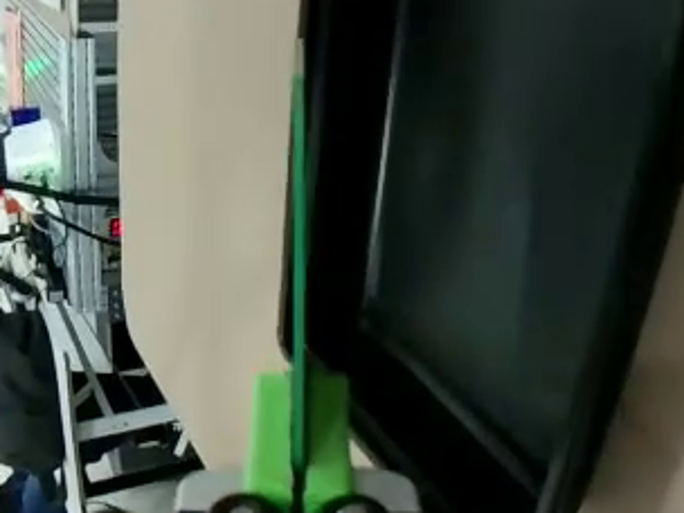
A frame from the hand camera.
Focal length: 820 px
**the depth at point [277, 212]? Tell me briefly.**
Around 35.4 centimeters.

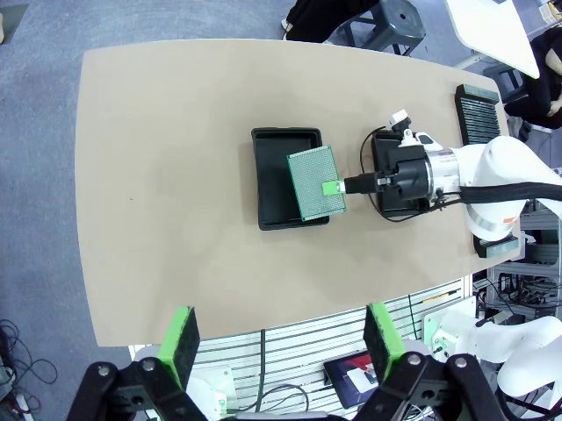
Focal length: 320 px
**the depth at point [84, 360]? Tell me briefly.**
Around 123.3 centimeters.

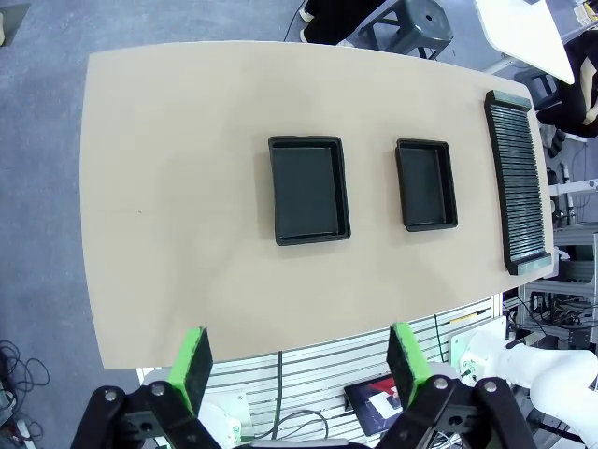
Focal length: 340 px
**the depth at point [218, 226]? Tell me briefly.**
Around 57.0 centimeters.

